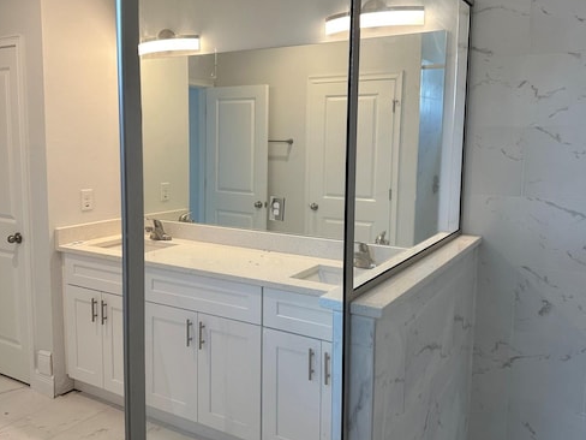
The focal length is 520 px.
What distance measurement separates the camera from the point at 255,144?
270cm

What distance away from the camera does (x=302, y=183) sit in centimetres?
262

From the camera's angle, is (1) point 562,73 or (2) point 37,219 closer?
(1) point 562,73

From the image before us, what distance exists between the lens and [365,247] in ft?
6.87

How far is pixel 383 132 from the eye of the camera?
89.6 inches

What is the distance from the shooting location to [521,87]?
226cm

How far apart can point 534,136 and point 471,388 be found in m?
1.19

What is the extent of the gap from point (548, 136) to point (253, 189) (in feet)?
4.56

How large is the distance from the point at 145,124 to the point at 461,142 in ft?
5.51

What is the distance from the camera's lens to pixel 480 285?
2444 millimetres

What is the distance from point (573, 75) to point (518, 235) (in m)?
0.70

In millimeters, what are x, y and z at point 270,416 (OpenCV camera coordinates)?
(-95, 828, 2241)

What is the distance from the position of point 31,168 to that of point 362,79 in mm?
1977

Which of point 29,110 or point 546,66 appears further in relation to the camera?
point 29,110

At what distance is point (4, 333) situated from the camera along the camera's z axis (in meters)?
3.20

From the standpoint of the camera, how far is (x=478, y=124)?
93.0 inches

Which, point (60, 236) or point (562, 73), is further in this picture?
point (60, 236)

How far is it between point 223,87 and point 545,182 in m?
1.58

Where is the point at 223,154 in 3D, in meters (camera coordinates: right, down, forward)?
(-0.36, -0.34, 2.68)

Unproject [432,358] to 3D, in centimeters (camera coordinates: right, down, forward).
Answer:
(51, 51, 194)

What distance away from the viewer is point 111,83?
10.1ft
